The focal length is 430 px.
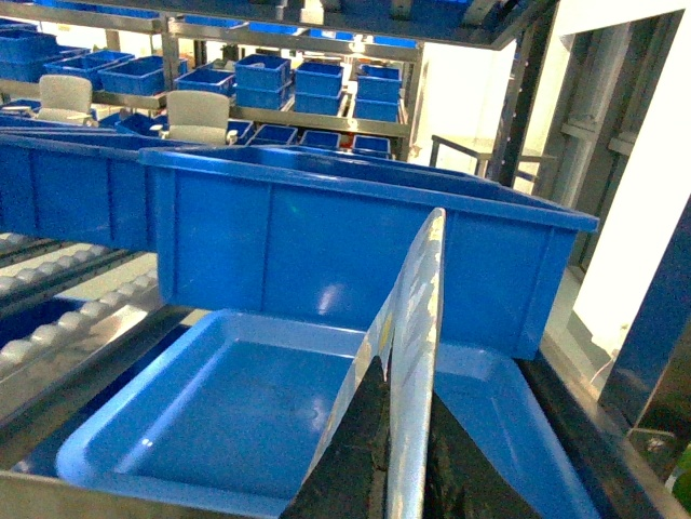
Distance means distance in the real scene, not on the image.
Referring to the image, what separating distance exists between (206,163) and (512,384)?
0.367 meters

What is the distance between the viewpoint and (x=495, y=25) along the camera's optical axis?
2.924 ft

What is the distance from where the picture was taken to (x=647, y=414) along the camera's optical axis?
0.341 metres

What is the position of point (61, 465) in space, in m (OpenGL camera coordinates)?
(-0.176, -0.117, -0.257)

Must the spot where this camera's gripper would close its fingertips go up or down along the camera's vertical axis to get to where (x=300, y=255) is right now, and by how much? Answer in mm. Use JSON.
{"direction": "up", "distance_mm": 38}

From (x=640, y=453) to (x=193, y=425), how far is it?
362mm

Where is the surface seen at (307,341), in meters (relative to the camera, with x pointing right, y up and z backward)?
(-0.052, -0.077, -0.468)

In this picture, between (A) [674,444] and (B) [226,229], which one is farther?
(B) [226,229]

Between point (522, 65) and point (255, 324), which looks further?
point (522, 65)

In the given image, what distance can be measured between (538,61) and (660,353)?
0.680 meters

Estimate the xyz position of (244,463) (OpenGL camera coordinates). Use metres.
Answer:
(-0.079, -0.139, -0.310)

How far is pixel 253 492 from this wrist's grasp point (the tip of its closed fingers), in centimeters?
24.0

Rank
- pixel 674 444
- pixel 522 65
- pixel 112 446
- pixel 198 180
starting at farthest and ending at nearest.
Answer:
pixel 522 65 > pixel 198 180 > pixel 674 444 > pixel 112 446

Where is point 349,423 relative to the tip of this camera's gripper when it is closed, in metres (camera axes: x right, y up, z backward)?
(-0.010, -0.004, 0.027)

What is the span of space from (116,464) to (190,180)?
271 millimetres

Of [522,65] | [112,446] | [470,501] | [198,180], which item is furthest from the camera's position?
[522,65]

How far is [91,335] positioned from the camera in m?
0.422

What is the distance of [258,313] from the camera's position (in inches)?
18.76

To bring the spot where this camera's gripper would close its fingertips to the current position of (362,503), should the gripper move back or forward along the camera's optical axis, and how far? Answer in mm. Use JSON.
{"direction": "back", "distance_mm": 40}

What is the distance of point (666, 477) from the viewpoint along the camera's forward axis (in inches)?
14.13

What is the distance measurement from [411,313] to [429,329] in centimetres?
1.4

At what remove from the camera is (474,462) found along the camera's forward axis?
0.224 ft

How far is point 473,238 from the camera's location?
44.6 centimetres

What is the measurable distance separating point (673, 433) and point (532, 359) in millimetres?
156

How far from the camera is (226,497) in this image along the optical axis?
25.3cm

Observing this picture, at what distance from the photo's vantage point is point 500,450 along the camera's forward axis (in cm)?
36.0

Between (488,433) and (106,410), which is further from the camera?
(488,433)
